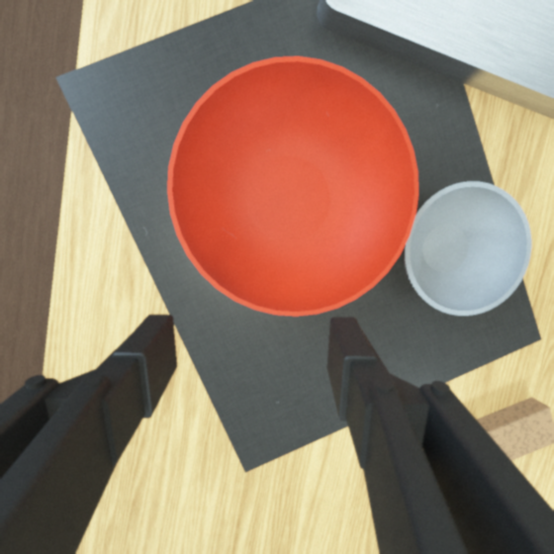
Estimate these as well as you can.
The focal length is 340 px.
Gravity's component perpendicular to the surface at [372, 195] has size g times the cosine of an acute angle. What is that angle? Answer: 40 deg.
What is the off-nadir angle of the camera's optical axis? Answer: 9 deg.
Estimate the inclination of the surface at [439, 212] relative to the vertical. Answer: 48 deg.
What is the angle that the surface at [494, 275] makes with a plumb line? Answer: 41 deg.
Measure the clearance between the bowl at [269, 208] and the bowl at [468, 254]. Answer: 0.9 centimetres.
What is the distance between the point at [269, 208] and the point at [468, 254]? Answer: 17.6 centimetres.
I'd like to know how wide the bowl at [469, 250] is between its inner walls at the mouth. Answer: 9.5 centimetres.
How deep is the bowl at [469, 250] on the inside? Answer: 3.1 centimetres.
